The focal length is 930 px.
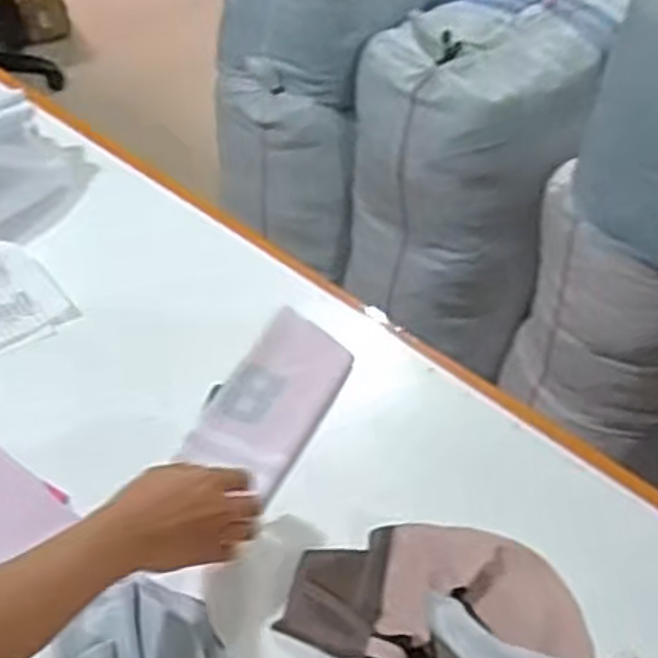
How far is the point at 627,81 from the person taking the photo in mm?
1339

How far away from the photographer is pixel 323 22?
5.057 ft

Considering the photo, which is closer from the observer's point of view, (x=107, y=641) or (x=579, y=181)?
(x=107, y=641)

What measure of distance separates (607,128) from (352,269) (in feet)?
1.627

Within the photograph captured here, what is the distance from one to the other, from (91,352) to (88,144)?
35.9 centimetres

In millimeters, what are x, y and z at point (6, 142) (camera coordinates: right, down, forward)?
(-364, -209, 1047)

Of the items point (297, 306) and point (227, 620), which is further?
point (297, 306)

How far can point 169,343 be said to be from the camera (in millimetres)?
948

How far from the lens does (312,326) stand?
3.209 feet

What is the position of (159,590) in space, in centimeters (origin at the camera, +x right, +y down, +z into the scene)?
(-13.7, 21.3, 72.9)

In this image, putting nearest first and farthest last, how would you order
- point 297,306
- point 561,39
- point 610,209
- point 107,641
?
1. point 107,641
2. point 297,306
3. point 610,209
4. point 561,39

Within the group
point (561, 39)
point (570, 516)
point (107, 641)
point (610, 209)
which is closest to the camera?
point (107, 641)

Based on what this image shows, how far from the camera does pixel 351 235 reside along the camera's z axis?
169.1 centimetres

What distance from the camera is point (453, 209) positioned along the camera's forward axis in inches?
60.74

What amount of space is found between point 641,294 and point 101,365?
83.1 cm

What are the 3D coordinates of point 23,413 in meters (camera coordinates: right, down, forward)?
(-0.295, 0.080, 0.869)

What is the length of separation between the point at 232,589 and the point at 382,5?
3.523 ft

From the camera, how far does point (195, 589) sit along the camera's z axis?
29.17 inches

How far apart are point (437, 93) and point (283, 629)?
96.0 centimetres

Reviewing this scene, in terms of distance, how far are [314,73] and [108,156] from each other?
524mm

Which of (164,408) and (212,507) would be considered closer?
(212,507)

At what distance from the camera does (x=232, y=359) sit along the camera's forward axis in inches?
36.86

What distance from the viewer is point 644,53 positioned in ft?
4.305
